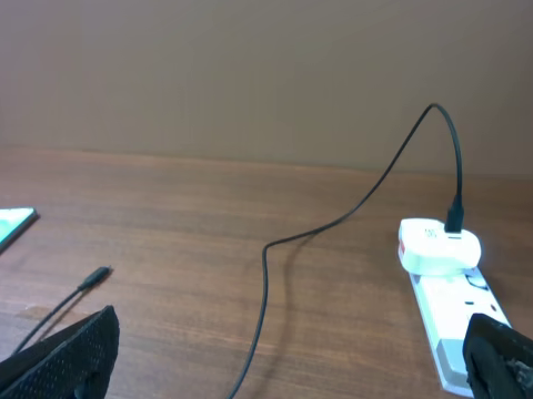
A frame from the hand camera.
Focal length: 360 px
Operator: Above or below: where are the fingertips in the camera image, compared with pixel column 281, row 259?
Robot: below
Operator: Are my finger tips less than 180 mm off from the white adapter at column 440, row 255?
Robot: nope
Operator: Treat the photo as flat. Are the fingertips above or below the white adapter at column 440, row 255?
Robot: below
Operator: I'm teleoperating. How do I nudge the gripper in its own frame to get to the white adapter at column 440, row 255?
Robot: right 131 mm, down 108 mm and forward 199 mm
